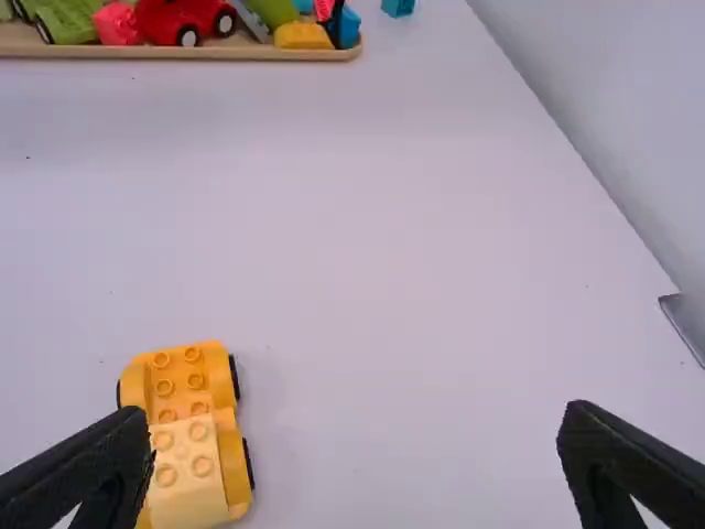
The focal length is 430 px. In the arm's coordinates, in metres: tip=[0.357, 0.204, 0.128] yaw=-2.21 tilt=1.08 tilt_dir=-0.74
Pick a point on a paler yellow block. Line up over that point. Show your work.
Paler yellow block: at (185, 474)
Spot straight below the gripper: (302, 515)
Offset right in the image ≈ -0.058 m
Offset up in the image ≈ 0.012 m
Image right, in the arm's axes = (cos(yaw), sin(yaw)) = (cos(-2.21), sin(-2.21)) = (-0.597, -0.803)
Image up, in the arm's axes = (-sin(yaw), cos(yaw)) = (0.803, -0.597)
Move = offset right × image right + offset up × image up = -0.058 × (-0.597, -0.803) + 0.012 × (0.803, -0.597) = (0.044, 0.039) m
Target = tip + move = (0.357, 0.204) + (0.044, 0.039) = (0.401, 0.243) m
Distance to move = √(0.044² + 0.039²) = 0.059 m
Lined up to begin with (within 0.02 m)? 0.059 ≥ 0.02, so no
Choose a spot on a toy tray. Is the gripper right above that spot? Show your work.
Toy tray: at (165, 52)
Spot straight below the gripper: (302, 515)
Offset right in the image ≈ -0.159 m
Offset up in the image ≈ 0.384 m
Image right, in the arm's axes = (cos(yaw), sin(yaw)) = (cos(-2.21), sin(-2.21)) = (-0.597, -0.803)
Image up, in the arm's axes = (-sin(yaw), cos(yaw)) = (0.803, -0.597)
Move = offset right × image right + offset up × image up = -0.159 × (-0.597, -0.803) + 0.384 × (0.803, -0.597) = (0.403, -0.102) m
Target = tip + move = (0.357, 0.204) + (0.403, -0.102) = (0.760, 0.102) m
Distance to move = √(0.403² + (-0.102)²) = 0.416 m
Lined up (within 0.02 m)? 0.416 ≥ 0.02, so no
